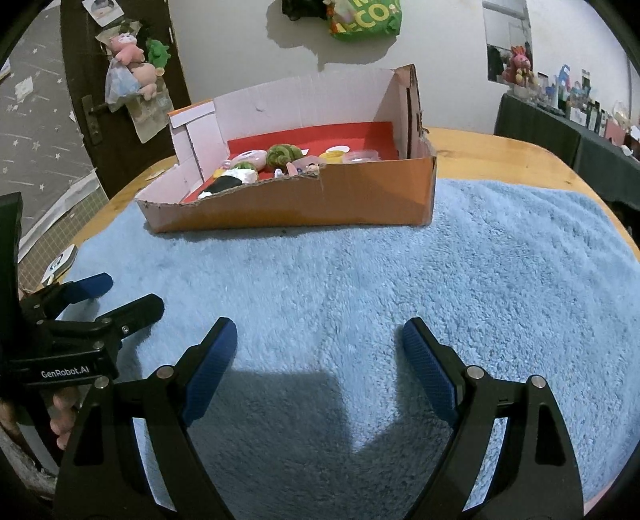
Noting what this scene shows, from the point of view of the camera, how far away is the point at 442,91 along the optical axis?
3.018ft

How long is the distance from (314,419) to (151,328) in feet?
0.419

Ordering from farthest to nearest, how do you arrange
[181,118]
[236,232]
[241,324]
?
1. [181,118]
2. [236,232]
3. [241,324]

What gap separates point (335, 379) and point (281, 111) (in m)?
0.345

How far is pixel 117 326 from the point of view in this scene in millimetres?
102

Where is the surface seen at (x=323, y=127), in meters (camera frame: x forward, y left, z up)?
(0.319, -0.007, 0.182)

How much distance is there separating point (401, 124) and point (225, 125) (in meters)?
0.265

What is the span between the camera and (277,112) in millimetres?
316

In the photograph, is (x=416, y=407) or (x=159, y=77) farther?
(x=159, y=77)

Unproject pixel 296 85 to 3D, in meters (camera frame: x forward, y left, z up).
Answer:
(0.287, 0.031, 0.238)

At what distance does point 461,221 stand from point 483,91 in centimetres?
127.9

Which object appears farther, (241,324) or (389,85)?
(389,85)

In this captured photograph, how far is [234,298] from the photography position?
0.151 metres

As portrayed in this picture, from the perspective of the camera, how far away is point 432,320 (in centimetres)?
11.7

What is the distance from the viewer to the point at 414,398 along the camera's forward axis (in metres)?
0.089

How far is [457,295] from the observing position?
0.407ft

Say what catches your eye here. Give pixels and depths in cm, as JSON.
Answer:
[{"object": "orange cardboard box", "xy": [320, 204], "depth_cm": 16.4}, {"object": "round wooden table", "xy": [499, 160], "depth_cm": 26.0}, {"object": "blue fluffy towel", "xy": [459, 280], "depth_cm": 13.1}]

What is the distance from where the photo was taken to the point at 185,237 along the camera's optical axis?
0.213m
